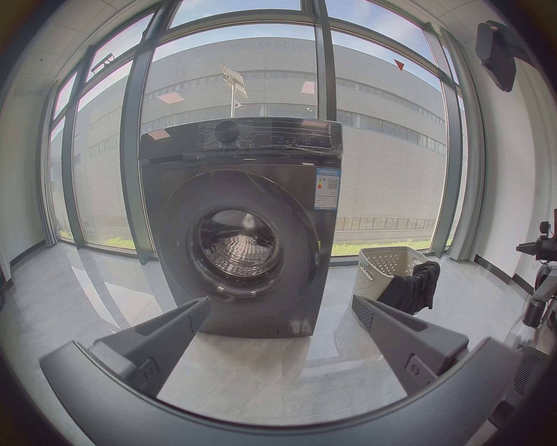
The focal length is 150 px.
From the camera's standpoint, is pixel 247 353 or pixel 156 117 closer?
pixel 247 353

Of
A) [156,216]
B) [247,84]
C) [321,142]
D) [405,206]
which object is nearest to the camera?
[321,142]

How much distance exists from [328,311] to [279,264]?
0.543 m

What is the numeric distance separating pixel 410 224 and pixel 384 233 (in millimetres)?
318

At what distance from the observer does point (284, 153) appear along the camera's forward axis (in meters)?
0.341

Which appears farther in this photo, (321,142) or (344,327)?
(344,327)

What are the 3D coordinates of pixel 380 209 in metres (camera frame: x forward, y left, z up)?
(1.080, -0.828, 0.112)

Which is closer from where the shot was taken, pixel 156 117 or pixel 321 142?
pixel 321 142

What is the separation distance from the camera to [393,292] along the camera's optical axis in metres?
0.466

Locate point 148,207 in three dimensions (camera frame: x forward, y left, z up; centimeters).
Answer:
(37.6, 40.1, 4.9)

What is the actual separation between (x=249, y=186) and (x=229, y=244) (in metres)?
0.202

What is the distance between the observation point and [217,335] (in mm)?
568

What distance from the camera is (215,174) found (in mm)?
324

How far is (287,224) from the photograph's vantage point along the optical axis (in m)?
0.370

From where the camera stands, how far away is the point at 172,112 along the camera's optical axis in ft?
2.632

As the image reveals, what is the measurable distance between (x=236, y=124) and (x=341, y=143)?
0.265 metres

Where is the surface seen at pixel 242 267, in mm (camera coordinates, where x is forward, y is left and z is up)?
(473, 116, -145)

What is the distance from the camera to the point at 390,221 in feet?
3.678

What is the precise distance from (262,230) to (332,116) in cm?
81.6

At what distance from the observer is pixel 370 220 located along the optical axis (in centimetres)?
111.1

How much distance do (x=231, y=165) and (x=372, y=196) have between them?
1.100m

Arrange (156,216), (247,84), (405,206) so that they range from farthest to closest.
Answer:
1. (405,206)
2. (247,84)
3. (156,216)

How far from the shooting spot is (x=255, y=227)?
0.413 meters
